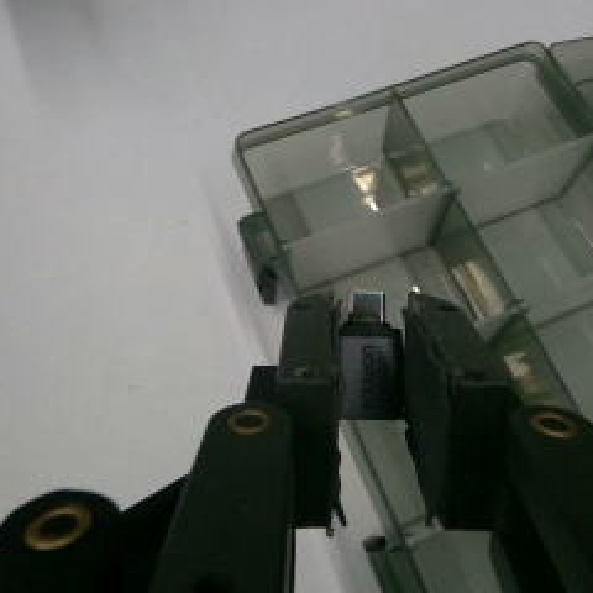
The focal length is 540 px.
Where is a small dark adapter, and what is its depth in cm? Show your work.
Location: (369, 339)
Edge pixels: (370, 292), (370, 418)
Apparent size = 418 - 292 = 126 px
True size ~ 2.1 cm
Depth = focal length * true size / apparent size = 540 * 2.1 / 126 = 9.0 cm
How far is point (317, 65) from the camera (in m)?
0.27
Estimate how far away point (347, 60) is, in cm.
26.7
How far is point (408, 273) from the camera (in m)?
0.22
